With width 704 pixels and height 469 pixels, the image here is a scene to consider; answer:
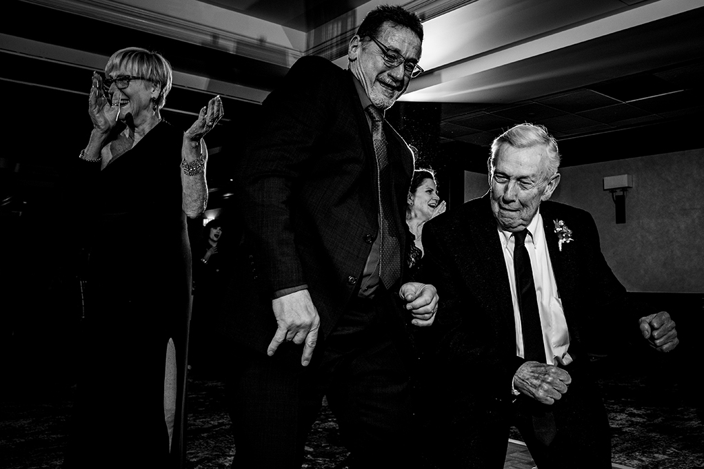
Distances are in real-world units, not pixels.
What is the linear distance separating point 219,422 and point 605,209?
7871mm

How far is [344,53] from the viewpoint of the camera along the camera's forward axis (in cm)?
628

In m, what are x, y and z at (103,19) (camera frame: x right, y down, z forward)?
(-2.39, -2.07, 5.43)

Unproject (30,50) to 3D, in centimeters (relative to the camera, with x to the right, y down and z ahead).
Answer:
(-345, -198, 607)

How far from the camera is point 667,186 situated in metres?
8.80

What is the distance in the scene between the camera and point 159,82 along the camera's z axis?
1.84m

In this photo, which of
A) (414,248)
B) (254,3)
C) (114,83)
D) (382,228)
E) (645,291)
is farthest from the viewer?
(645,291)

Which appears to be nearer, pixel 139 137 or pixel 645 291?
pixel 139 137

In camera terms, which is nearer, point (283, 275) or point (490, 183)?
point (283, 275)

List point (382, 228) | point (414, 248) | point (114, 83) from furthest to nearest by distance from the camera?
point (414, 248), point (114, 83), point (382, 228)

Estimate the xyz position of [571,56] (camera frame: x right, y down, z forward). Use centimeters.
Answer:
(221, -179, 568)

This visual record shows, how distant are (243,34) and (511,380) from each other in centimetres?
557

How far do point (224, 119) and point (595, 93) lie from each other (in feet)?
16.7

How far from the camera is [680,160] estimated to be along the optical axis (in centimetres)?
866

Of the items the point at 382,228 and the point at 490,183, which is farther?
the point at 490,183

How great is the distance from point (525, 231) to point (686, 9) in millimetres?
3890

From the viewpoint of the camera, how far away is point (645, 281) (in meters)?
9.06

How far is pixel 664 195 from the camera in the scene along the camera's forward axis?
348 inches

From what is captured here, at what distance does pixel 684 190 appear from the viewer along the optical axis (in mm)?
8641

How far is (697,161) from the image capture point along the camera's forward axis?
336 inches

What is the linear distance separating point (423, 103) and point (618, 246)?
14.5 feet

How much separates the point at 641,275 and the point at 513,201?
8.37 metres

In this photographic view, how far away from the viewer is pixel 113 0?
5.39 metres
